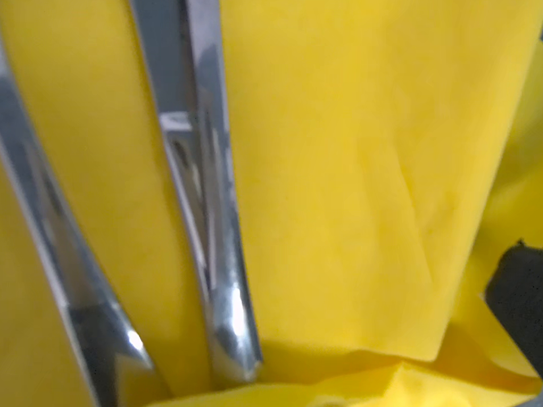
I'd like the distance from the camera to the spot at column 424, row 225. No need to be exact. 9 cm.
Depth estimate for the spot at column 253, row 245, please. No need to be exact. 8 cm.
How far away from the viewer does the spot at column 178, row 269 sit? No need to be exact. 7 cm.
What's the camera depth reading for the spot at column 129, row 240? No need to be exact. 7 cm.
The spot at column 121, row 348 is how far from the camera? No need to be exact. 7 cm.
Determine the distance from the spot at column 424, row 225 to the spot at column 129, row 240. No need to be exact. 6 cm.
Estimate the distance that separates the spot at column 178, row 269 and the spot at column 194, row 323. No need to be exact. 1 cm.
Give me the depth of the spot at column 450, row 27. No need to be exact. 8 cm.
